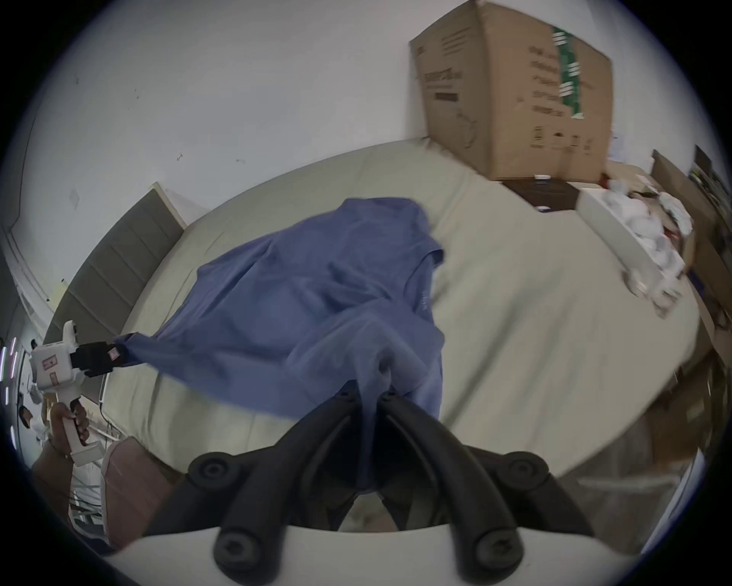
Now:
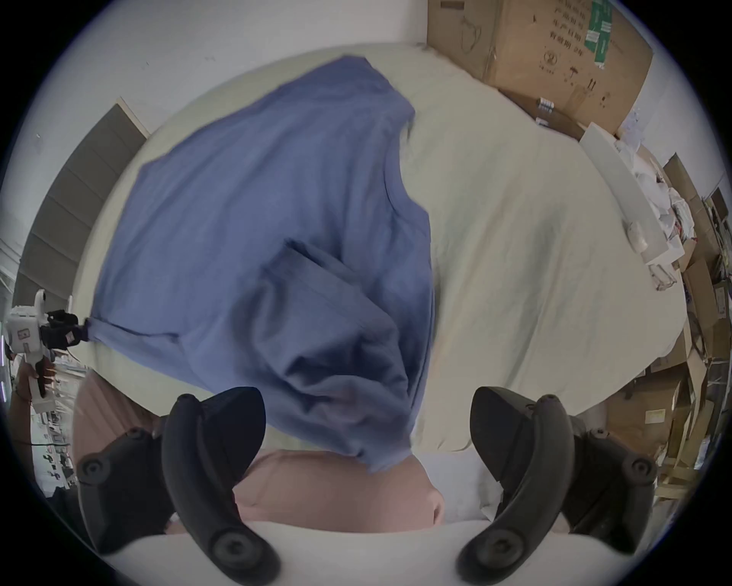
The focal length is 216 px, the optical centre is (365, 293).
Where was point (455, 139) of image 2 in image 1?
[474, 258]
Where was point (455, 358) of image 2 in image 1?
[494, 435]
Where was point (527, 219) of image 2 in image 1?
[536, 318]
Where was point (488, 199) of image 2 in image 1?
[506, 311]
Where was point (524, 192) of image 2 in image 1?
[532, 294]
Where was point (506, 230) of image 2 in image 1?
[521, 334]
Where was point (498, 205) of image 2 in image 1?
[514, 314]
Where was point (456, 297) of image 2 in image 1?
[491, 394]
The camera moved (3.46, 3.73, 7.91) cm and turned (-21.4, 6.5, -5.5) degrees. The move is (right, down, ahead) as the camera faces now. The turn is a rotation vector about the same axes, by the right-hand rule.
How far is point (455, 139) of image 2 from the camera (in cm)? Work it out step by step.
Match in image 1: (474, 258)
Lens distortion: too large to triangulate
Depth: about 20.6 cm
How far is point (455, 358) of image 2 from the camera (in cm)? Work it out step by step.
Match in image 1: (494, 435)
Lens distortion: too large to triangulate
Depth: about 14.2 cm
